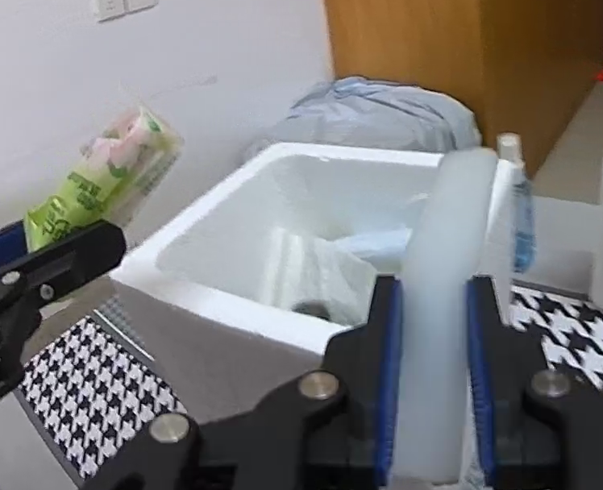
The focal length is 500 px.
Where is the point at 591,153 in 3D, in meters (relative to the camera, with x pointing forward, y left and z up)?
(2.031, -1.369, 0.413)

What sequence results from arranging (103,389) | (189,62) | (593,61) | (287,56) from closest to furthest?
(103,389) → (189,62) → (287,56) → (593,61)

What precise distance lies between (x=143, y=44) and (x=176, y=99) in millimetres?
181

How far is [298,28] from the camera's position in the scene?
60.44 inches

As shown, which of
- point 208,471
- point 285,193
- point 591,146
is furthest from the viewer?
point 591,146

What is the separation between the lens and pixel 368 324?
10.4cm

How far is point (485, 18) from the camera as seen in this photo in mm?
1270

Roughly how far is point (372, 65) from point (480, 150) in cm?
156.3

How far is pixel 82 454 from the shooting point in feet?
1.167

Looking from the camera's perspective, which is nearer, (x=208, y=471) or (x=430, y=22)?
(x=208, y=471)

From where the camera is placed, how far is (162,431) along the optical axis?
3.07 inches

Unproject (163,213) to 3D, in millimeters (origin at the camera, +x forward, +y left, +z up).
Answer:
(1359, 393, 75)

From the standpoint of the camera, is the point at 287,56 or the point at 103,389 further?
the point at 287,56

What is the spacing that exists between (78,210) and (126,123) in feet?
0.120

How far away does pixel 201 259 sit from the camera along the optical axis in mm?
295

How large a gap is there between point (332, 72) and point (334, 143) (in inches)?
19.44

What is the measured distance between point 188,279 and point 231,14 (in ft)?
4.103

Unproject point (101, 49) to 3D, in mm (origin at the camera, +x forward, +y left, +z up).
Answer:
(1080, 518, 442)

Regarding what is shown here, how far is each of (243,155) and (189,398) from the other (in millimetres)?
1278

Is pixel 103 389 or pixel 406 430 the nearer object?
pixel 406 430

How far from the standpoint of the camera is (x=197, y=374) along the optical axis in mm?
259

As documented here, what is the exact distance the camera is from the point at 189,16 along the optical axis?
1.230 m

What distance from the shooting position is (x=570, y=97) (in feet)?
7.368
